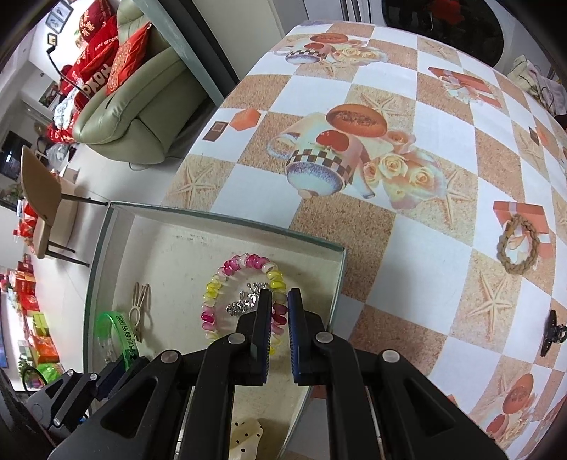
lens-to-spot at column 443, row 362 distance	3.8 inches.
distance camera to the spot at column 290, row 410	4.5 inches.
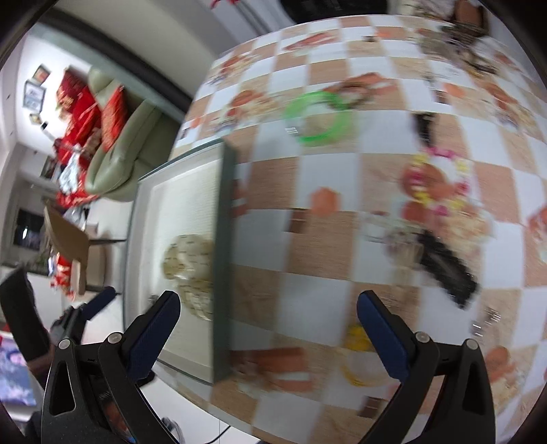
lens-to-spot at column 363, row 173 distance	7.3 inches.
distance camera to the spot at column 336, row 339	6.5 inches.
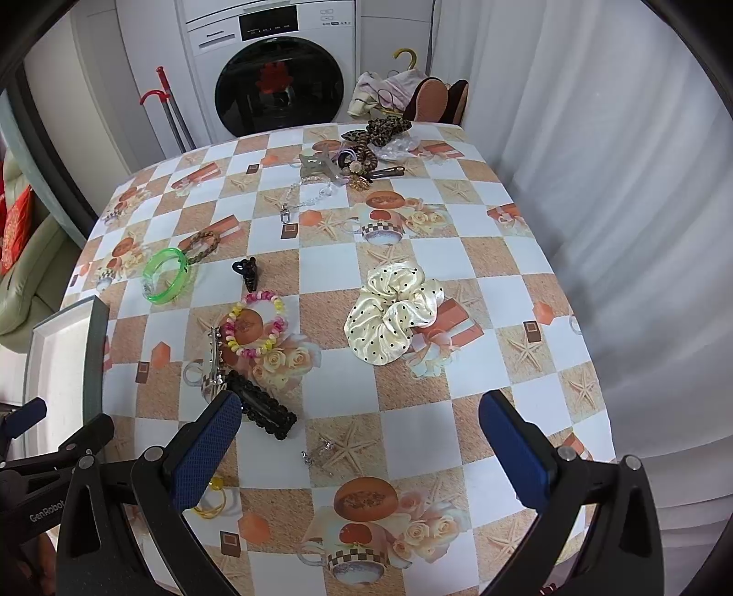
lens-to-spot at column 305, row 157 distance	14.6 inches.
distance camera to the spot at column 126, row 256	12.8 inches.
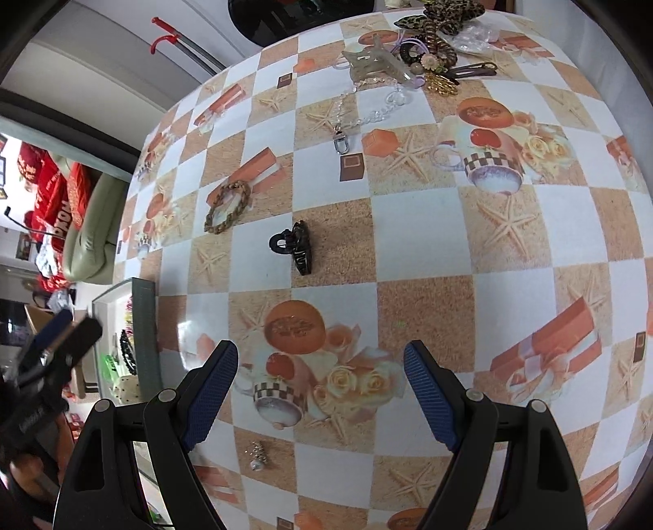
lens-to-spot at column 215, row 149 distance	10.5 inches.
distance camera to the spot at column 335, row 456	6.2 inches.
